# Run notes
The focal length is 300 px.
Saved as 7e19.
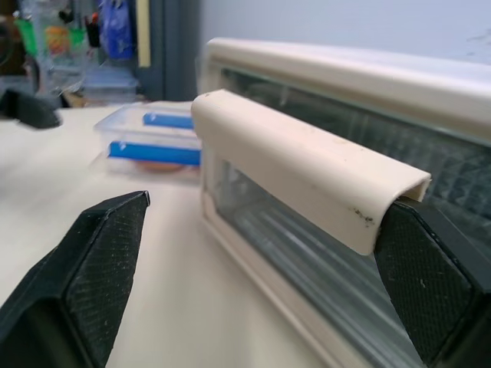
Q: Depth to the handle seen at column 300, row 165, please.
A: about 106 millimetres
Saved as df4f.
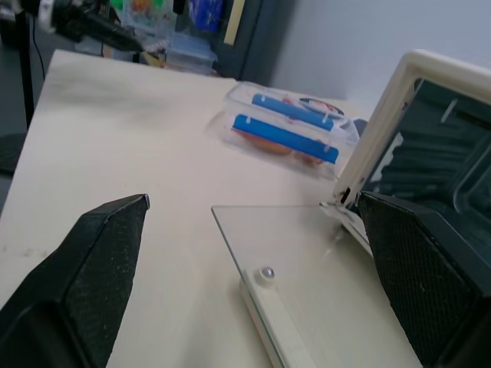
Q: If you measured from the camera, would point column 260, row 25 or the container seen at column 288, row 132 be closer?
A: the container seen at column 288, row 132
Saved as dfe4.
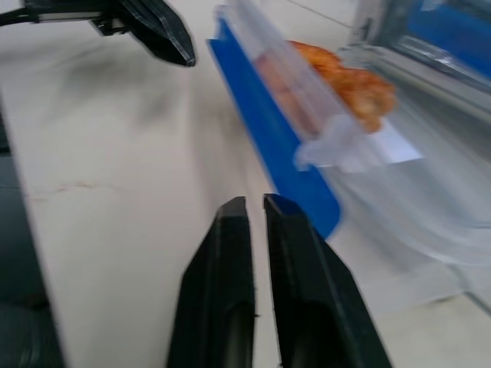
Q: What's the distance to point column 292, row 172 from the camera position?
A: about 133 millimetres
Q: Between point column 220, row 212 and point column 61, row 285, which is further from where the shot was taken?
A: point column 61, row 285
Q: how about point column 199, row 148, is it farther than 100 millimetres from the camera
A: yes
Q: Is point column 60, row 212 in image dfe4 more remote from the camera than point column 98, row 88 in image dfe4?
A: no
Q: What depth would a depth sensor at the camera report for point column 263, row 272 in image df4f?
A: about 213 millimetres
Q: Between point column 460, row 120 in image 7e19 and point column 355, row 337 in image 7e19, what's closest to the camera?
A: point column 460, row 120 in image 7e19
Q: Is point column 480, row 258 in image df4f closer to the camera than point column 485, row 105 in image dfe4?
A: yes
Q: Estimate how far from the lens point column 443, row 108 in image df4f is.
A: about 281 millimetres
